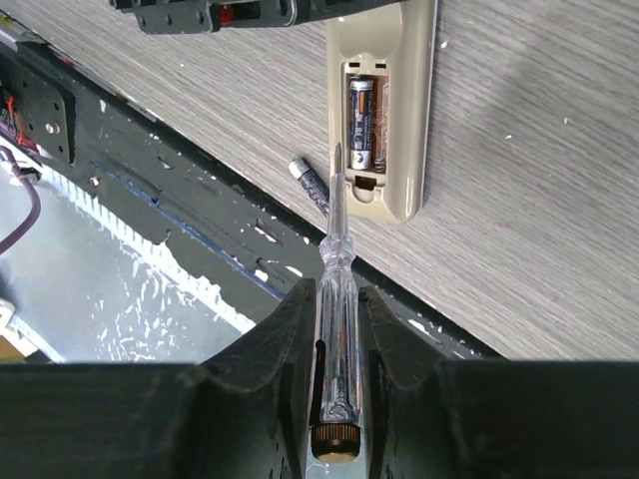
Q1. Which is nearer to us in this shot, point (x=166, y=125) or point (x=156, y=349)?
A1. point (x=166, y=125)

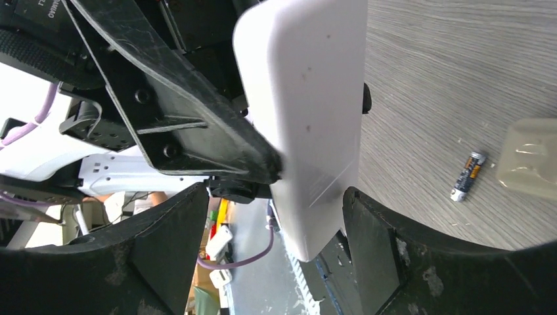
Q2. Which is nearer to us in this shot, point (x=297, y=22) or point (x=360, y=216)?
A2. point (x=297, y=22)

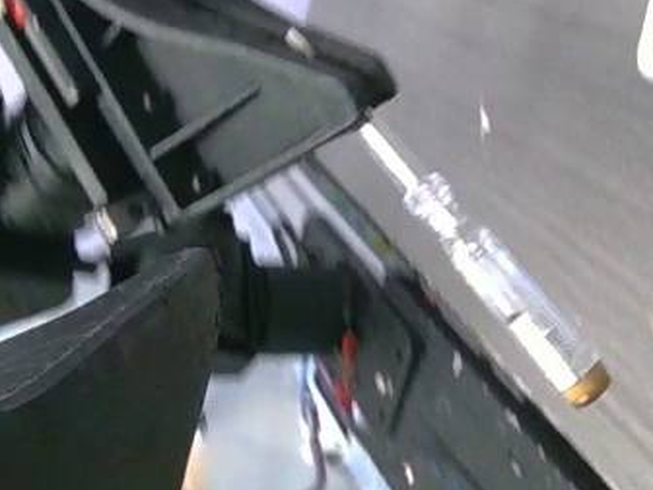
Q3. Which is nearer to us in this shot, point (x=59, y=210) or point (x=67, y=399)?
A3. point (x=67, y=399)

